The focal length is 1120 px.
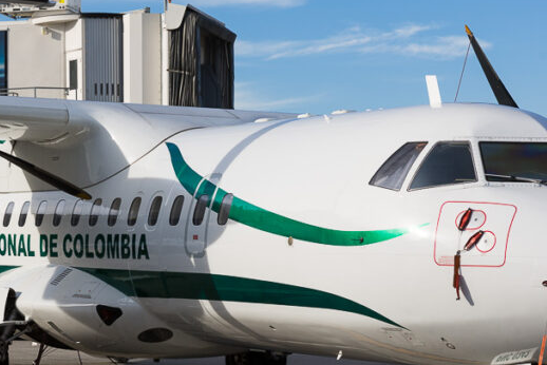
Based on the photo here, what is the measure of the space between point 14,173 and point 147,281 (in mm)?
3894

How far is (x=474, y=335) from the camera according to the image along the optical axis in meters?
10.1

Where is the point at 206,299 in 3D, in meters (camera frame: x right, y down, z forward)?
(-0.76, 1.33, 12.63)

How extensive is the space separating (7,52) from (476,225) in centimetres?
2668

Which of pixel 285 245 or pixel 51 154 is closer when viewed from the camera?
pixel 285 245

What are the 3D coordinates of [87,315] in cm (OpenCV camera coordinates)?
(-235, 169, 1394)

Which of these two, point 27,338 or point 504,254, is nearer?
point 504,254

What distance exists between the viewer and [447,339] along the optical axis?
404 inches

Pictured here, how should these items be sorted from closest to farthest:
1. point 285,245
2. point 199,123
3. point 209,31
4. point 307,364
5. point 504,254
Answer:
point 504,254
point 285,245
point 199,123
point 307,364
point 209,31

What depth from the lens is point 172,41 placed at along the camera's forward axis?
103ft

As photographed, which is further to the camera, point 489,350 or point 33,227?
point 33,227

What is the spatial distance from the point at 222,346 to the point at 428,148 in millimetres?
4317

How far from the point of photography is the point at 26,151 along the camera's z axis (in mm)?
15863

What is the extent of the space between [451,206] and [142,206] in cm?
485

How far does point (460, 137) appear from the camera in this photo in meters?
10.7

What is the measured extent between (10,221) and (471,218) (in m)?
8.14

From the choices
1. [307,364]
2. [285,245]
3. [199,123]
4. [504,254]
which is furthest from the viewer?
[307,364]

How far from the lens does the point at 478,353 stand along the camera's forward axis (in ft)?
33.6

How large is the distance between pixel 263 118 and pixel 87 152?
2661 mm

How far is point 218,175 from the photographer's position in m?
12.9

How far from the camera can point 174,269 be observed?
42.8 feet

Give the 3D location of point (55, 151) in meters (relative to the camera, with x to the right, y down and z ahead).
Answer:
(-3.06, -0.44, 15.54)

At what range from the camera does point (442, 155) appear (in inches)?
421
